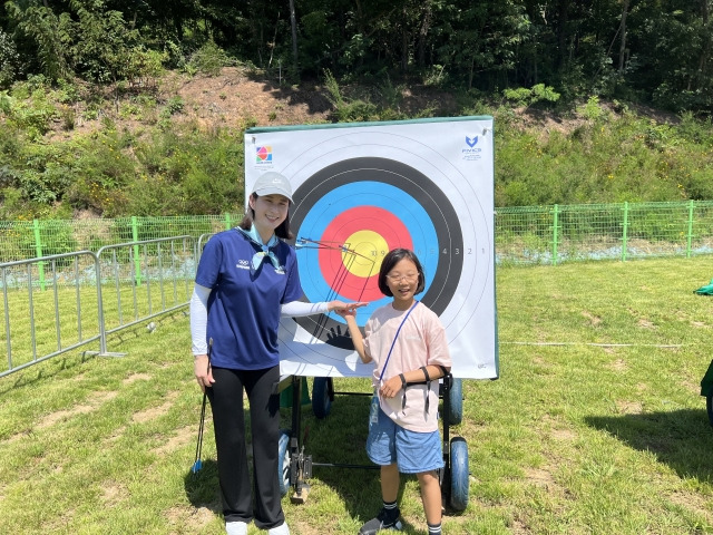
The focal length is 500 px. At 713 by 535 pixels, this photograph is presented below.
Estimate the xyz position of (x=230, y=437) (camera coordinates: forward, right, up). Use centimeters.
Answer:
(237, -60, -81)

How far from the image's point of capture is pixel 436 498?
2.28m

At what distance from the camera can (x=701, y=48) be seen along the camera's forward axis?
71.2 feet

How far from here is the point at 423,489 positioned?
2.29 m

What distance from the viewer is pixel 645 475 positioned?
117 inches

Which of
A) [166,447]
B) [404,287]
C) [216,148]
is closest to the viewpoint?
[404,287]

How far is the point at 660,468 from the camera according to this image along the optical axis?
9.94ft

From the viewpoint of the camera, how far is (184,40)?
21.3 metres

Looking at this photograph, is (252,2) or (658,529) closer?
(658,529)

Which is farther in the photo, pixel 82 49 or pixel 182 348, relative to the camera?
pixel 82 49

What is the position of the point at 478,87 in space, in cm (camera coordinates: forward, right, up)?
(2148, 528, 779)

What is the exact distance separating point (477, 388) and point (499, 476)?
5.23 feet

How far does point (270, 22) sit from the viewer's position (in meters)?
22.4

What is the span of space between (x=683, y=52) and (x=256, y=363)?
86.7ft

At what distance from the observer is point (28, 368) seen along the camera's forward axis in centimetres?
553

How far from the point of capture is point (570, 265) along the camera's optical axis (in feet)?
41.5

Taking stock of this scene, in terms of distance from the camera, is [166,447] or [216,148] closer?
[166,447]

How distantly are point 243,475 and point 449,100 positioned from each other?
20049 millimetres

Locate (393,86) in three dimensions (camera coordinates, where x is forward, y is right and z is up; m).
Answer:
(20.61, 1.55, 7.51)

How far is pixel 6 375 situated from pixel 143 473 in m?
2.74

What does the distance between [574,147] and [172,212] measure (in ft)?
47.6

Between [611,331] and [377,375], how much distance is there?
501 cm

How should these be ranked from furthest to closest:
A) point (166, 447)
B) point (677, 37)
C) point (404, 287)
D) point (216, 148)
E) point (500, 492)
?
point (677, 37), point (216, 148), point (166, 447), point (500, 492), point (404, 287)
